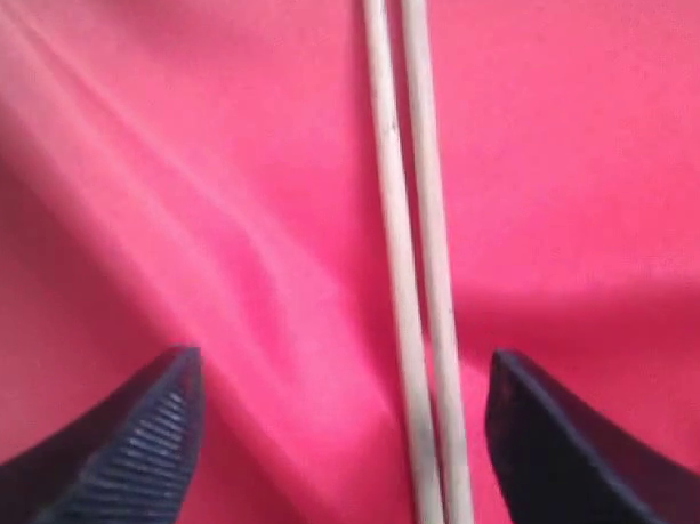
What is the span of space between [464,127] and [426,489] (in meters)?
0.096

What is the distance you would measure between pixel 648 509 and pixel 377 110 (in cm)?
10.8

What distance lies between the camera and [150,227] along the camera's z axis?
15.6 cm

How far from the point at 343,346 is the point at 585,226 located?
0.238 feet

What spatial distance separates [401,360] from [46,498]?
98 mm

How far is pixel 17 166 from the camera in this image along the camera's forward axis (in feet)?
0.513

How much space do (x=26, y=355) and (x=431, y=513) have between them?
122 millimetres

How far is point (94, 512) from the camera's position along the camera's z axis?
7.2 centimetres

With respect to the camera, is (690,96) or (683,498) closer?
(683,498)

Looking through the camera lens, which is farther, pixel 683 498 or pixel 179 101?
pixel 179 101

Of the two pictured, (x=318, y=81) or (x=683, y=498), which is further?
(x=318, y=81)

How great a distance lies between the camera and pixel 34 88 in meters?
0.154

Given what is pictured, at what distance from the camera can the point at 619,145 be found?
146mm

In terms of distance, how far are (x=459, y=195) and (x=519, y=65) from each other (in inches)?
1.45

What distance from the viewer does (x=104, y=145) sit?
155mm

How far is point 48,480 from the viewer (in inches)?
2.75

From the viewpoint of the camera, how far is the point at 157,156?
6.10 inches

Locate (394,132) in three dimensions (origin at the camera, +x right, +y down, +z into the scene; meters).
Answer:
(0.012, -0.034, 0.145)

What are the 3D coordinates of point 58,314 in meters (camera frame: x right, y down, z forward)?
(-0.083, 0.015, 0.162)

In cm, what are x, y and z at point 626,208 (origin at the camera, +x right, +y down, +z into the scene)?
(7.2, -1.4, 14.7)

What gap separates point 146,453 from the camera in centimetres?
9.0
